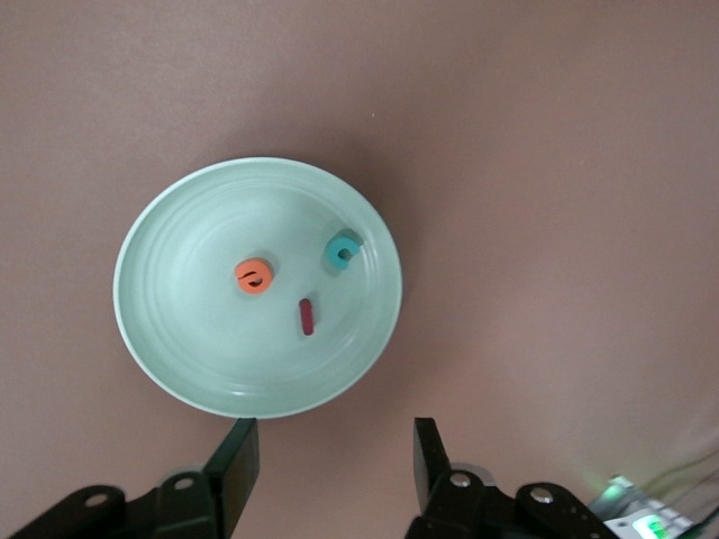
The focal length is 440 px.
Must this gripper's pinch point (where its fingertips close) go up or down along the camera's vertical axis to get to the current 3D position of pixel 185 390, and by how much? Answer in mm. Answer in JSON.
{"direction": "down", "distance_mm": 23}

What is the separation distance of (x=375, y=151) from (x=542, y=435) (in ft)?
1.127

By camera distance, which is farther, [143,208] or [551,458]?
[551,458]

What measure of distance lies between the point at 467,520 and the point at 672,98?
0.415m

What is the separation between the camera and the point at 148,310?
12.06 inches

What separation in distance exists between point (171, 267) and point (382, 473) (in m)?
0.274

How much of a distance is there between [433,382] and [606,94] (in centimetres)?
28.2

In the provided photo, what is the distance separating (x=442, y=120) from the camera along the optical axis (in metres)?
0.323

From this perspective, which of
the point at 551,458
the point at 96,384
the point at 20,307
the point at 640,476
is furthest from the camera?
the point at 640,476

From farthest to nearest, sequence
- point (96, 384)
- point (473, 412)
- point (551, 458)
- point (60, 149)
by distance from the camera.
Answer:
1. point (551, 458)
2. point (473, 412)
3. point (96, 384)
4. point (60, 149)

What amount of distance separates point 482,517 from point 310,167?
23.0 centimetres

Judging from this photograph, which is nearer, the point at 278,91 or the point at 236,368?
the point at 278,91

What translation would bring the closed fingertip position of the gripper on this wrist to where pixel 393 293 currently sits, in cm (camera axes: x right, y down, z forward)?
(3.3, -4.8, 16.6)

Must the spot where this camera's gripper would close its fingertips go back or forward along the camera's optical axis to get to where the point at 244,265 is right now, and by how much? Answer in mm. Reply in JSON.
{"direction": "forward", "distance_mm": 149}

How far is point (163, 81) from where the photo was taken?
27.2 centimetres

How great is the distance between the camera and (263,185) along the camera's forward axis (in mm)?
298

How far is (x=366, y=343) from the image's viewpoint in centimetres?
34.7

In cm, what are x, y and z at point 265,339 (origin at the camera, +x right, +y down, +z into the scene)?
(-7.6, 5.1, 34.1)

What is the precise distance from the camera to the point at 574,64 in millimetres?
335

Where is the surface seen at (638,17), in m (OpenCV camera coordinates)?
(0.214, -0.200, 0.335)

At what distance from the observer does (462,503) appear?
0.340 feet

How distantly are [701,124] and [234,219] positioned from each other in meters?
0.407

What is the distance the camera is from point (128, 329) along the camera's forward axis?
11.59 inches

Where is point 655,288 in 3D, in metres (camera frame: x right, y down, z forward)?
(0.290, 0.014, 0.428)

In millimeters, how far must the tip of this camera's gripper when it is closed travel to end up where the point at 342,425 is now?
236

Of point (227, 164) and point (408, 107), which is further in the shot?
point (408, 107)

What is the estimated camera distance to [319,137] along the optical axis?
0.306 metres
